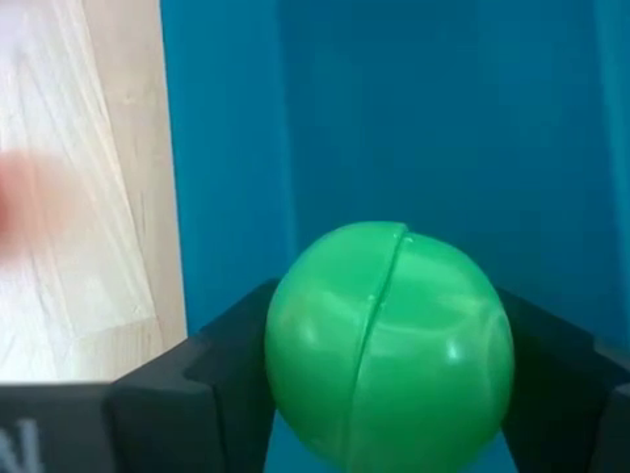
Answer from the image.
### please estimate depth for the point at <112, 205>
16.9 centimetres

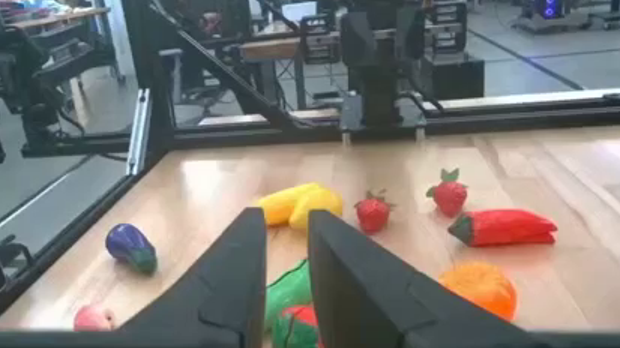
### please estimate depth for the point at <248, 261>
7.6 centimetres

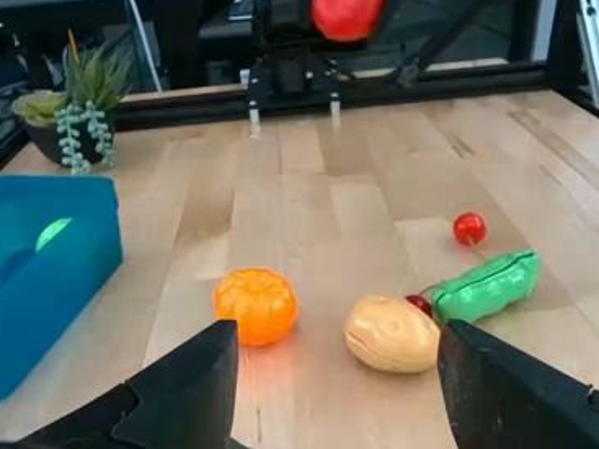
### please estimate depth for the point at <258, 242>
44.2 centimetres

